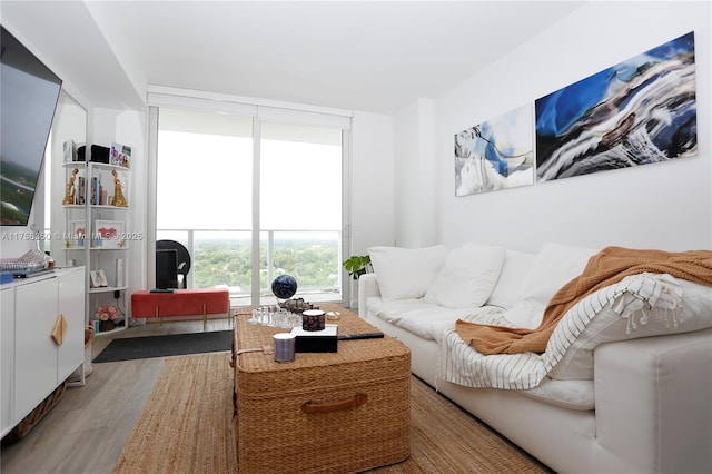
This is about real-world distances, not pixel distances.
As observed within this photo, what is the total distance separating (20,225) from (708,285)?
130 inches

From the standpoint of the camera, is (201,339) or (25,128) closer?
(25,128)

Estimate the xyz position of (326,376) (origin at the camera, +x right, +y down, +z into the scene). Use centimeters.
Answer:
(-11, 52, 139)

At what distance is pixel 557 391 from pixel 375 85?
3.44 meters

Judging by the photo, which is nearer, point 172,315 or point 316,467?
point 316,467

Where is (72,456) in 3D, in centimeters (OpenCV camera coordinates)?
(-118, 91, 155)

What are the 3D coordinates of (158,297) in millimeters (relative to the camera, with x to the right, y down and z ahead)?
(-1918, 589, 3635)

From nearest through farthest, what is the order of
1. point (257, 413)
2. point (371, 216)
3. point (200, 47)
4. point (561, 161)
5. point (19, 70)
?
point (257, 413) → point (19, 70) → point (561, 161) → point (200, 47) → point (371, 216)

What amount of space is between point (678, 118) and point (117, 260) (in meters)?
4.60

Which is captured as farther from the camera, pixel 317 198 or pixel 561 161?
pixel 317 198

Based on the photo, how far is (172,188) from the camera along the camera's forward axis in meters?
4.83

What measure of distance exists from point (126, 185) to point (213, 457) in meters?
3.28

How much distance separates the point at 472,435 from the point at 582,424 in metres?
0.54

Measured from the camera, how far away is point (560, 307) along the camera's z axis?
1.65m

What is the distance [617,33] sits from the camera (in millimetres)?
2332

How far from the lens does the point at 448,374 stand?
1.90 m

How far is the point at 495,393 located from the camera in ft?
5.49

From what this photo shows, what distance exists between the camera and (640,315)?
1.16 m

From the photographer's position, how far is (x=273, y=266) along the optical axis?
542 cm

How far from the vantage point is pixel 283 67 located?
3566mm

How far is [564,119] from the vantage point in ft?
8.78

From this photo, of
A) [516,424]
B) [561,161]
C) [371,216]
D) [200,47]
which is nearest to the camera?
[516,424]

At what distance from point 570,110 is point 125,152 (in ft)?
13.1
